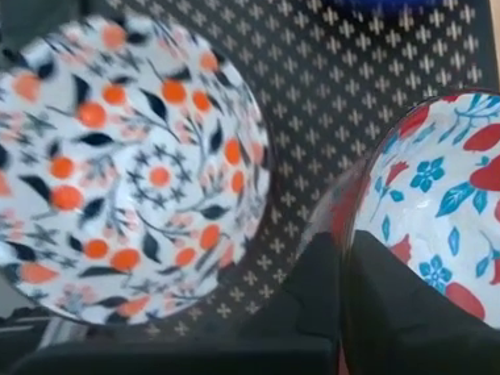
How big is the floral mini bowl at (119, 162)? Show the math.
Real span ≈ 11.8 cm
Edges: (8, 279), (226, 62)
Apparent span = √((226 − 8)² + (279 − 62)²) = 308 px
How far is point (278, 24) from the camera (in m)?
0.232
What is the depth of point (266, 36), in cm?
23.2
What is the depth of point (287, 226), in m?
0.227
